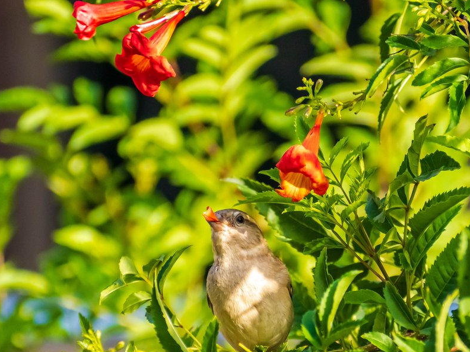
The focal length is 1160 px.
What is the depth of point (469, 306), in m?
0.707
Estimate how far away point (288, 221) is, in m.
0.934
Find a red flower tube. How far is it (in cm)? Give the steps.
Position in the image: (302, 168)
Opposite edges: (294, 201), (320, 111)
Apparent span = sqrt((320 - 294)**2 + (201 - 111)**2) = 94 px
Real span ~ 6.8 cm
Depth = focal length * real span / apparent span = 1160 * 6.8 / 94 = 83.9 cm
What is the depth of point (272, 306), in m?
1.223
